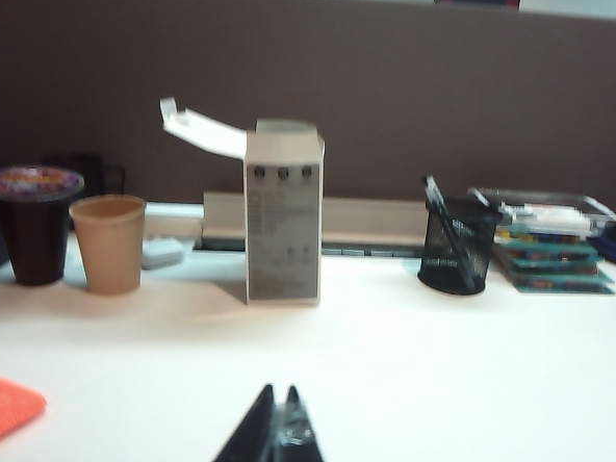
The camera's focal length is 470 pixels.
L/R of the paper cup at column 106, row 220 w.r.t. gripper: left
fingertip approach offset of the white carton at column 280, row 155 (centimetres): 36.1
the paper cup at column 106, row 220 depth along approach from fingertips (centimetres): 34.5
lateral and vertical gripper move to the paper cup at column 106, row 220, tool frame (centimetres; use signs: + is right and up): (-21.2, -15.6)
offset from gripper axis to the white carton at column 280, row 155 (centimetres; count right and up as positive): (-3.8, -9.3)
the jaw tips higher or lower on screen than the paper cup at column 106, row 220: lower
